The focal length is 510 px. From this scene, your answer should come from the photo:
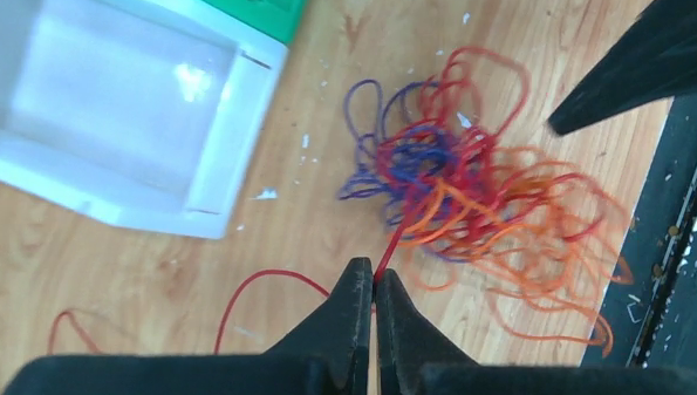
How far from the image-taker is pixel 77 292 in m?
0.348

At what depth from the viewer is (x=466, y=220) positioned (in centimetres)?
30.0

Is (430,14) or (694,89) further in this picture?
(430,14)

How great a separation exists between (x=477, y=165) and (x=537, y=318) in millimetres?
106

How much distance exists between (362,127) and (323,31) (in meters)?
0.065

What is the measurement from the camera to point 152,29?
331mm

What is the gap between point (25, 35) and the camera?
0.334m

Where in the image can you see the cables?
(445, 182)

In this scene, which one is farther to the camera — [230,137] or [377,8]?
[377,8]

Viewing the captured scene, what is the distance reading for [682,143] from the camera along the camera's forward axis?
12.05 inches

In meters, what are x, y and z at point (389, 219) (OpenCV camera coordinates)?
(0.027, 0.014, 0.323)

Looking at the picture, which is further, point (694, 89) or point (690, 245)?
point (690, 245)

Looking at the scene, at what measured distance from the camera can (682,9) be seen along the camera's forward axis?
104 millimetres

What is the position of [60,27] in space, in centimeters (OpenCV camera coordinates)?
(-18.5, -10.9, 33.7)

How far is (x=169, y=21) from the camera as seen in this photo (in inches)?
12.08

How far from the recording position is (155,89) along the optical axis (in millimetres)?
333

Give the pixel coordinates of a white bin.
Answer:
(223, 147)

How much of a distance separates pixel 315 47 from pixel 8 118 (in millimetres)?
207

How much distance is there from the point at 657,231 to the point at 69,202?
1.123 ft
